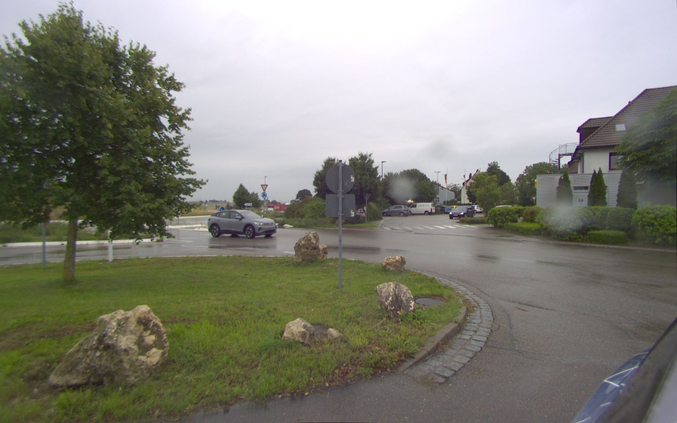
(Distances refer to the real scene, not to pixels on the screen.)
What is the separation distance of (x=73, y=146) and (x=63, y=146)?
42 cm

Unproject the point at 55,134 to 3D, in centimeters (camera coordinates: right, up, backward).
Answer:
(-530, 133, -666)

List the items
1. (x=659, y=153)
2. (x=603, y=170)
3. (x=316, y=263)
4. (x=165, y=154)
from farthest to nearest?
(x=603, y=170) > (x=659, y=153) > (x=316, y=263) > (x=165, y=154)

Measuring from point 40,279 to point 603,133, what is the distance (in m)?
40.7

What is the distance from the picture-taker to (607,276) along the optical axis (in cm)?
804

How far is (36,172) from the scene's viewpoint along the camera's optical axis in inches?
273

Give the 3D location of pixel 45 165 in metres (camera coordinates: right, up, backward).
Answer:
(-5.61, 0.79, -6.81)

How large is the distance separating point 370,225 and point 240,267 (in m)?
20.0

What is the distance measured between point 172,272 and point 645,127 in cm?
2320

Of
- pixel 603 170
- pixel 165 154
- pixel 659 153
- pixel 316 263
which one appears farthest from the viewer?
pixel 603 170

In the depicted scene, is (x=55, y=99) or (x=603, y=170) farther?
(x=603, y=170)

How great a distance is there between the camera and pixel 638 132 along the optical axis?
18.7 m

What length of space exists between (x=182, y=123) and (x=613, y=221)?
19.8 metres

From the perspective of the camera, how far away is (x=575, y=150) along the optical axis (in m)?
36.7

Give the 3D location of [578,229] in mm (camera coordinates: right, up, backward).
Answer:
(11989, -1046, -17171)

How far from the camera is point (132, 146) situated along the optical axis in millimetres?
7002

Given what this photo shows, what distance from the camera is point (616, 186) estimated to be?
27.6 m

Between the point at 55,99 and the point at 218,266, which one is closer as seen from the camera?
the point at 55,99

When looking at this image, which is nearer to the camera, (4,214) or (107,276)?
(4,214)

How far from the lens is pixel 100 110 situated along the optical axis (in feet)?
21.5

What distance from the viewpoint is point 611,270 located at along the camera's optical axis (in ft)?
29.5

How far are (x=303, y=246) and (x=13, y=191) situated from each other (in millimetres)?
6849

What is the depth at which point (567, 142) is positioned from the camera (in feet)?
122
